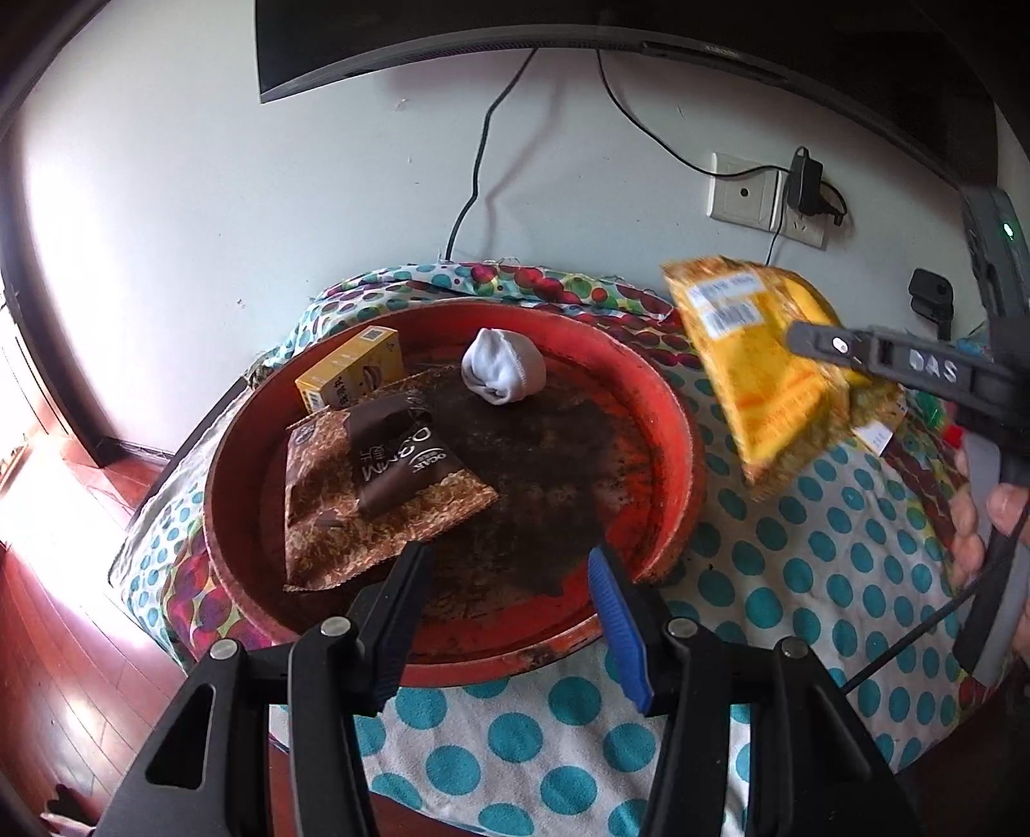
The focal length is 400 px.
Would a block dropped immediately to the image-right of the balled white sock @ 504,375 crowd the space between the balled white sock @ 504,375 and the yellow packet @ 767,367?

Yes.

Which side of the yellow packet @ 767,367 needs a block so the balled white sock @ 504,375 can't slide sideways into it, right or left, from the camera's view?

Left.

To move the red tray @ 674,413 farther from the middle of the picture, which way would it have to go, right or left?

Right.

